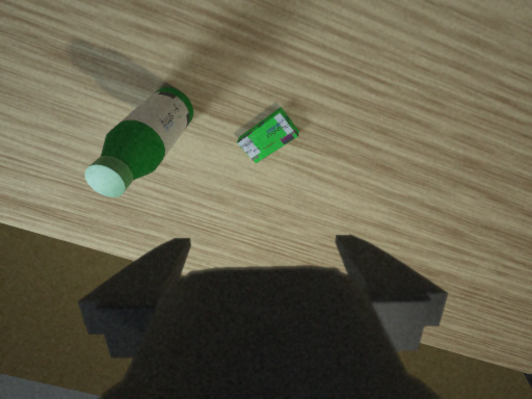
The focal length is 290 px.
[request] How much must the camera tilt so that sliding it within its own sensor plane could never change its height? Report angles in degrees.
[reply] 40°
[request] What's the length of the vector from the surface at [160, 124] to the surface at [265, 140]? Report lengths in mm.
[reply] 113 mm
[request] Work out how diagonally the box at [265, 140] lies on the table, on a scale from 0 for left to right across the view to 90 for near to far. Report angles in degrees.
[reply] 39°
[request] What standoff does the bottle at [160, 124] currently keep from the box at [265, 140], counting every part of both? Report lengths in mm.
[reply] 56 mm
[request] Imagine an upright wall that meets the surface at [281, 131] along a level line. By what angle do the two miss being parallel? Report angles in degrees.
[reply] 90°
